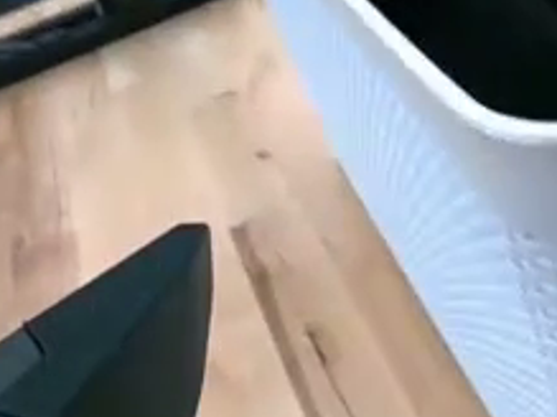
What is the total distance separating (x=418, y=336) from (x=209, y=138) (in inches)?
9.73

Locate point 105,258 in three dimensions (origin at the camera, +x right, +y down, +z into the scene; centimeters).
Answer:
(-10.5, 2.9, 51.7)

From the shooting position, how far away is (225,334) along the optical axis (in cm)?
43.5

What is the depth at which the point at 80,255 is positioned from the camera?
0.527 m

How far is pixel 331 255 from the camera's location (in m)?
0.455

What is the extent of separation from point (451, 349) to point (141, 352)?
0.976 feet

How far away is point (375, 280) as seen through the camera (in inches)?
16.90

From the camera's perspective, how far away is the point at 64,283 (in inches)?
20.06

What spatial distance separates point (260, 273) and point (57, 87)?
34.6 cm

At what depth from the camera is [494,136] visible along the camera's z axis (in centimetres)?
13.0

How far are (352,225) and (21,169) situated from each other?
0.289 meters

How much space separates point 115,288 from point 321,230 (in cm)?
38.9

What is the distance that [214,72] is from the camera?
653mm

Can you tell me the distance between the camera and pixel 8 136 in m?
0.680

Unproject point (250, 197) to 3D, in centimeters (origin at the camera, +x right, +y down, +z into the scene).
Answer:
(-1.7, -0.8, 51.8)

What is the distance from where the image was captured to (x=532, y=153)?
12.7cm

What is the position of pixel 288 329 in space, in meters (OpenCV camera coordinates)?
(0.006, 0.060, 0.425)
